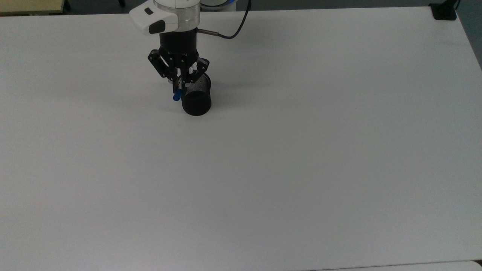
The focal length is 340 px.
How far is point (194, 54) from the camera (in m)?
0.703
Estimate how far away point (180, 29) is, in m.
0.631
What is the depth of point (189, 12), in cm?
61.4
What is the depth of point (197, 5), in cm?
62.0
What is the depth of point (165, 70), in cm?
75.5
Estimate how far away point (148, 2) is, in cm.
62.6
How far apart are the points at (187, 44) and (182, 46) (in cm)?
1.2
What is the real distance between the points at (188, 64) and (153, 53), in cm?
7.9
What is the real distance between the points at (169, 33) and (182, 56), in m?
0.072
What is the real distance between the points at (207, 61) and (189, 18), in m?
0.123
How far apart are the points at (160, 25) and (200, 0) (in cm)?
8.8
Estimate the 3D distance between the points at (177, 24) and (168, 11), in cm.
2.9
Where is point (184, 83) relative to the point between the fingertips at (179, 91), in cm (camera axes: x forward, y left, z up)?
-3.4, -1.6, 1.4
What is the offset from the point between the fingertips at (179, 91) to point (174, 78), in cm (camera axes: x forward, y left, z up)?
-3.7, 0.6, 2.5
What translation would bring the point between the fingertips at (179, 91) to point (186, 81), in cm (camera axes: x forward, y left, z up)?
-4.1, -2.3, 1.7
